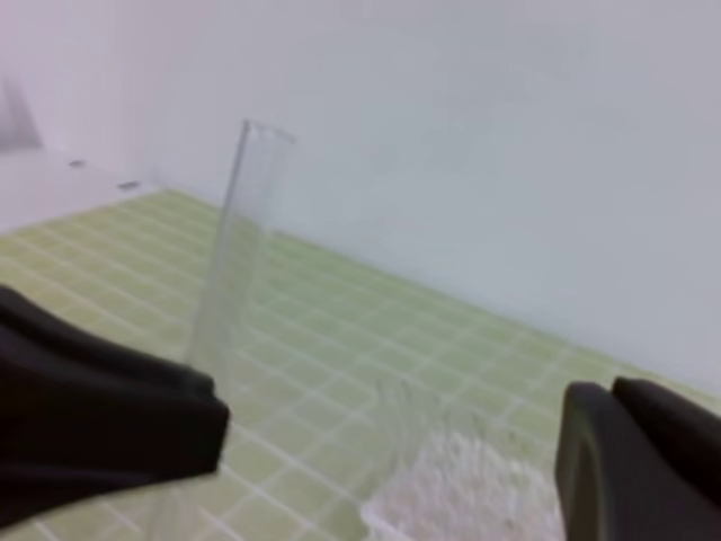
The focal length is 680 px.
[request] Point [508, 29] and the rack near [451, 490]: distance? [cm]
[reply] Straight line: 47.3 centimeters.
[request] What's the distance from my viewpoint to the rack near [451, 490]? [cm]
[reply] Close to 41.6 centimeters.
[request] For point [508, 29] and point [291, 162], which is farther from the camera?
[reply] Point [291, 162] is the more distant one.
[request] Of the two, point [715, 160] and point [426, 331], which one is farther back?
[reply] Point [426, 331] is farther.
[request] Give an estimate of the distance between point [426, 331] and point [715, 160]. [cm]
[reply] The distance is about 31.4 centimeters.
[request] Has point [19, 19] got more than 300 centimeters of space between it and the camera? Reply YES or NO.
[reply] NO
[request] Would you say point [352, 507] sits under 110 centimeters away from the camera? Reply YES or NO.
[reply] YES
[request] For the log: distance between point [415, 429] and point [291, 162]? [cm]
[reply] Straight line: 46.8 centimeters.
